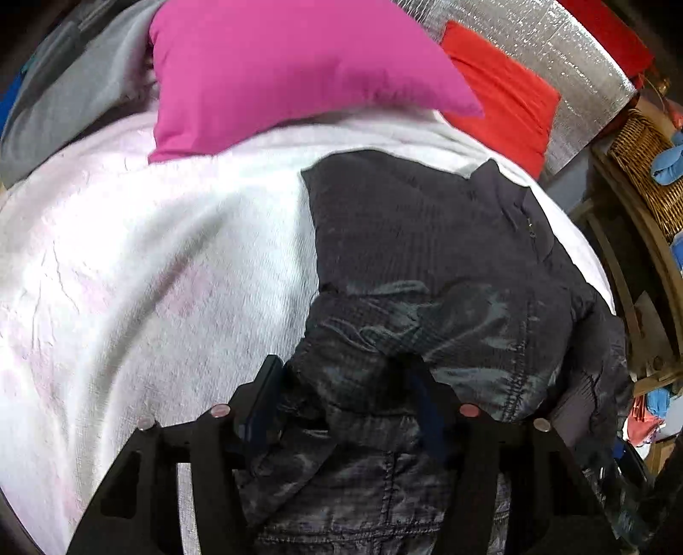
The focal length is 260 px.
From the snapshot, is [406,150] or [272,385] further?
[406,150]

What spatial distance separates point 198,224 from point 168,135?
0.321 feet

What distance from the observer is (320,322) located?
125 millimetres

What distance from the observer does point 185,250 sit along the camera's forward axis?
14.5cm

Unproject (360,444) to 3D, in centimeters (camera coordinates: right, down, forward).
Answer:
(0.9, 7.3, 10.8)

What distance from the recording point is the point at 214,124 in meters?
0.17

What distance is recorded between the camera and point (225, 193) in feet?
0.56

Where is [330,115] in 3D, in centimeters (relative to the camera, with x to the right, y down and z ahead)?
(-1.3, -20.5, 25.5)

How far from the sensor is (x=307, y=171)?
0.20m

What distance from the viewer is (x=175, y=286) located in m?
0.13

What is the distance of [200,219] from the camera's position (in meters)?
0.16

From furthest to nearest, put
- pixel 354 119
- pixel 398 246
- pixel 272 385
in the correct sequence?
pixel 354 119, pixel 398 246, pixel 272 385

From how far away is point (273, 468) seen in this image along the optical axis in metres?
0.10

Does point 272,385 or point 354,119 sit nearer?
point 272,385

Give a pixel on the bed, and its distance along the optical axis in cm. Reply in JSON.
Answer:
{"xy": [150, 277], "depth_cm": 13.1}

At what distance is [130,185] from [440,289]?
0.25 metres

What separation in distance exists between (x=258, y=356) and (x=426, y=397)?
9.1 cm

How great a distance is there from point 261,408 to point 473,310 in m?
0.12
